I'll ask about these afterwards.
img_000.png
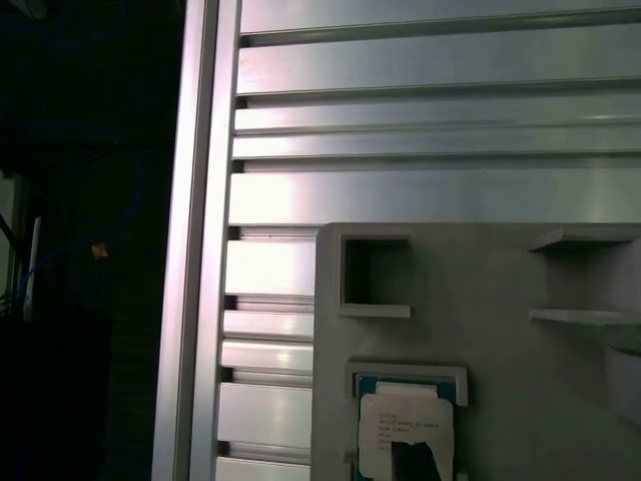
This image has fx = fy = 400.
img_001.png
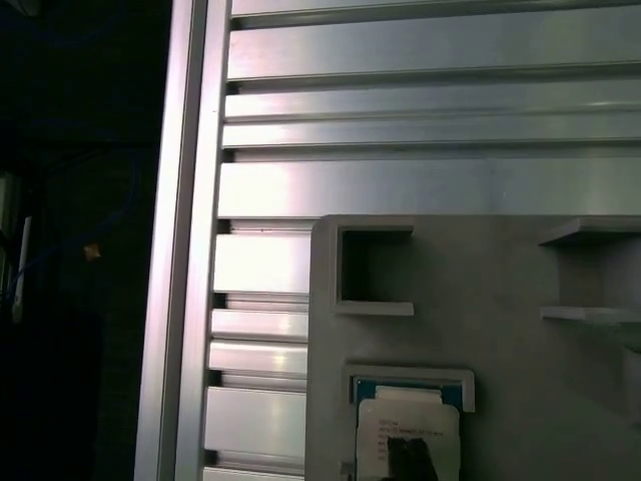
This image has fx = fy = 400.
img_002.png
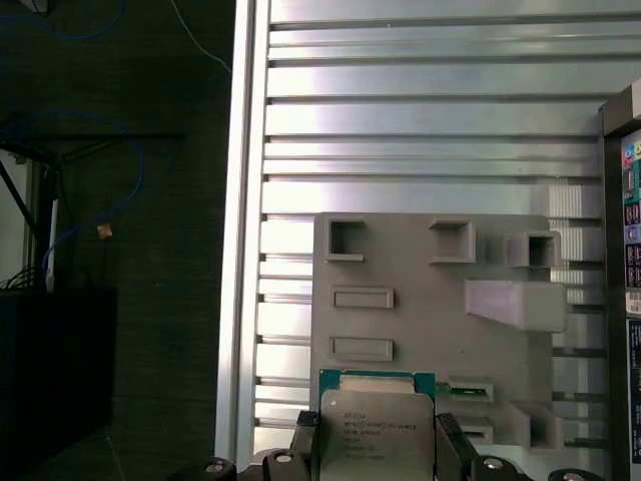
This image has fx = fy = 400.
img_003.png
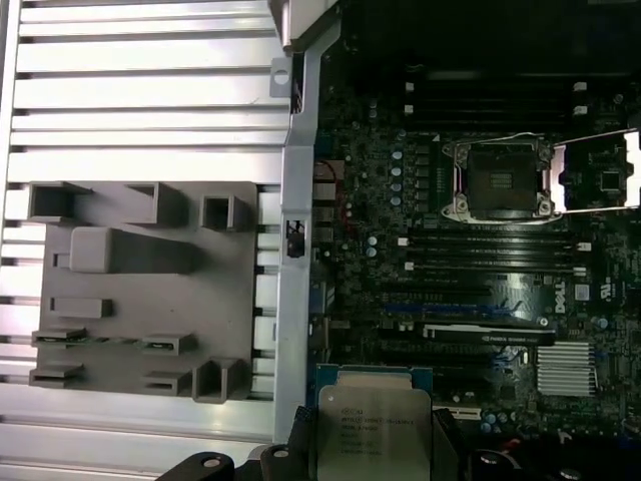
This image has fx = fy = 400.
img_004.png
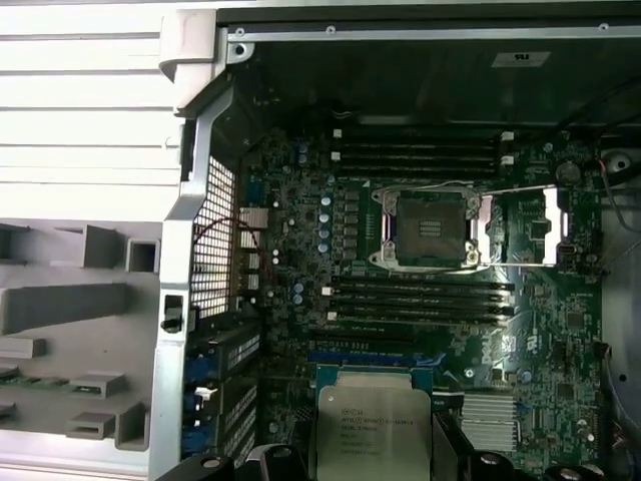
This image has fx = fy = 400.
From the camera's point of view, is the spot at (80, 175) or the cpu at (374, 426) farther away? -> spot at (80, 175)
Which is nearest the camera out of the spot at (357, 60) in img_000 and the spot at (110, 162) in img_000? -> spot at (357, 60) in img_000
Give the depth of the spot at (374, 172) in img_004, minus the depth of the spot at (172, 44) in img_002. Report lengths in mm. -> -960
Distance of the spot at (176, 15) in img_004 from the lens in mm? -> 221
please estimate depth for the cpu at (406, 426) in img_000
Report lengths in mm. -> 185
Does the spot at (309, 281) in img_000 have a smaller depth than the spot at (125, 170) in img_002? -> yes
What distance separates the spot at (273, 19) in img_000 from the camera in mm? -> 234
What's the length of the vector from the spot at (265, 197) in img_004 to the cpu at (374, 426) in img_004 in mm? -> 254
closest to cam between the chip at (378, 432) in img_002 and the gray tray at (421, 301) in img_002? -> chip
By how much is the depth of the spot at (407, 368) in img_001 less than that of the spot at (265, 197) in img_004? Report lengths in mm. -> 180
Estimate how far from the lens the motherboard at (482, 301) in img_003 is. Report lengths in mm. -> 342
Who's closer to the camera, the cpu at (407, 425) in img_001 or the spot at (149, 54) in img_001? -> cpu at (407, 425) in img_001
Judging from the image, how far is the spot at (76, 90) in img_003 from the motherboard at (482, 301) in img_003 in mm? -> 456
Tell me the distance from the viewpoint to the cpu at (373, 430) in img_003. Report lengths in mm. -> 138
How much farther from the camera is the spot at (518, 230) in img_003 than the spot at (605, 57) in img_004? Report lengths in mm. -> 123
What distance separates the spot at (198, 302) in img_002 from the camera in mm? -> 1242
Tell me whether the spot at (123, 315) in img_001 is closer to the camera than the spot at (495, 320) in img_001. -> no
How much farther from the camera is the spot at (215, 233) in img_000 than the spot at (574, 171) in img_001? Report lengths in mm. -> 33
